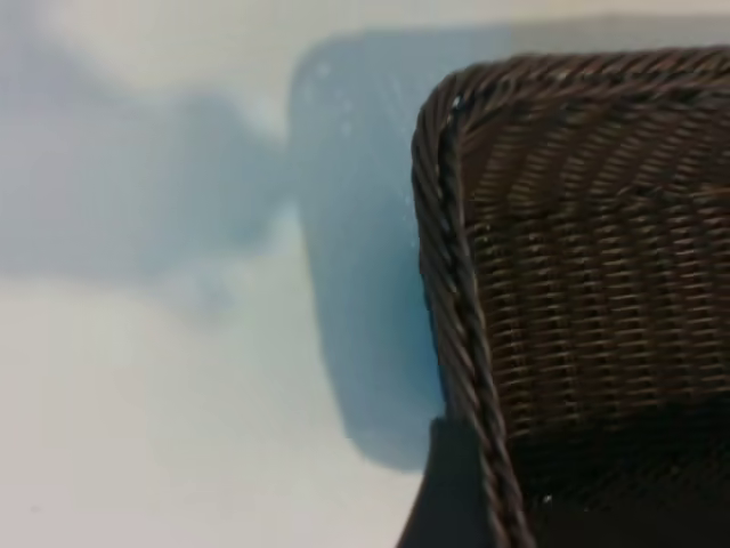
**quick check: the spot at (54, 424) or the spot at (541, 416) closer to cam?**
The spot at (54, 424).

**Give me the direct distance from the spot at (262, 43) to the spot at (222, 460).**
6.8 in.

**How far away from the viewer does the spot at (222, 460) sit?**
9.5 in.

